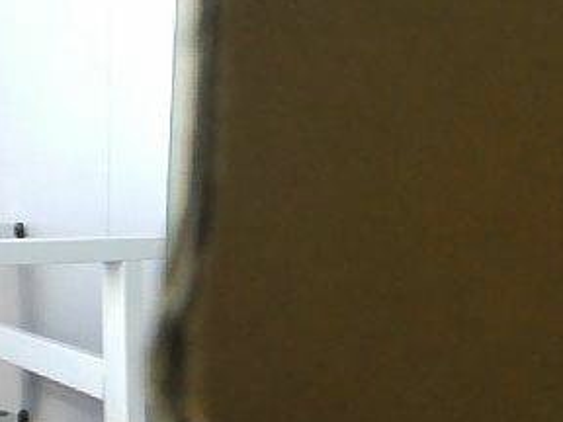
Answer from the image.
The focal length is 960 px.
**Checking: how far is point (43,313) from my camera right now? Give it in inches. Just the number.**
103.9

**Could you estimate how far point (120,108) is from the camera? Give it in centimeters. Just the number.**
221.7

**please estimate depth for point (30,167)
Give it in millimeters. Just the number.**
2625

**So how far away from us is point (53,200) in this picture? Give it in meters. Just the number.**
2.503

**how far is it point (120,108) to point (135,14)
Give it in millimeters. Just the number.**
214

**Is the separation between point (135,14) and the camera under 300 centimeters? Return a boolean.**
true

